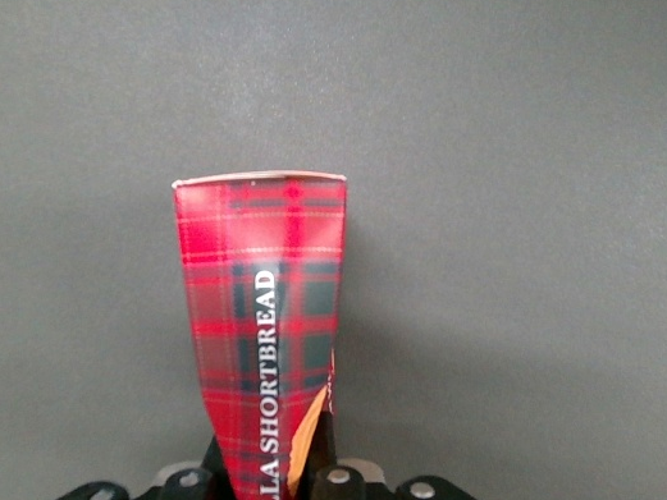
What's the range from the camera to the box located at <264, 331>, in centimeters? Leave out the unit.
10.6
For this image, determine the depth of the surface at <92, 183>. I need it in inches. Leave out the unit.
8.6
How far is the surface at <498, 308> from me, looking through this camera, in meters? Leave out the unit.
0.229
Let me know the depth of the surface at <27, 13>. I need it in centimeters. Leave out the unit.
21.3
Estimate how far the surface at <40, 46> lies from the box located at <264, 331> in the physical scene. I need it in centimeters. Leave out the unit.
18.9
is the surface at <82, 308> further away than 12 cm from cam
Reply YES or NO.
YES.
